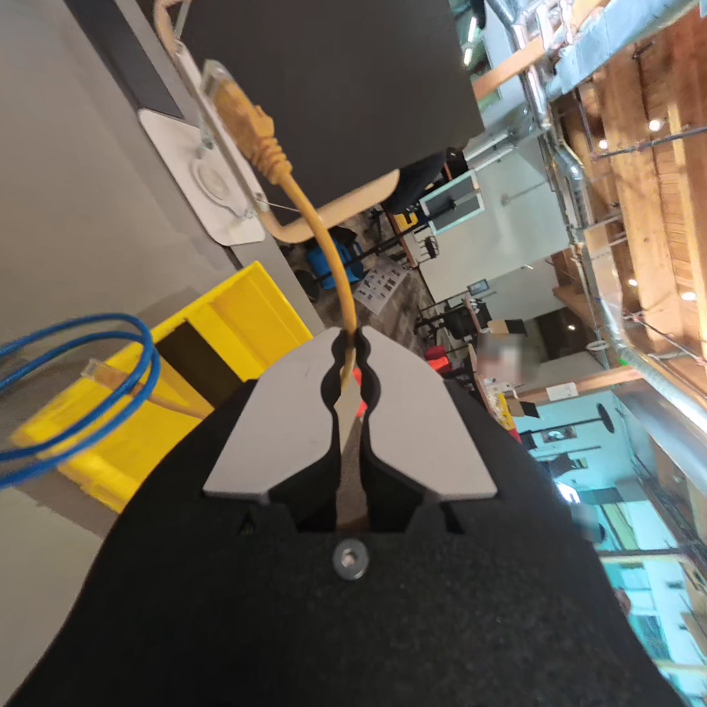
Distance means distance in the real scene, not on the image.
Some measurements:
The distance of the spot at pixel 190,151 from the spot at pixel 91,208 is about 25.6 centimeters.
From the lens, the spot at pixel 705,450 is about 353.4 centimeters away.
The straight-line distance between the spot at pixel 705,450 and the spot at pixel 67,147 is 571.3 centimeters.
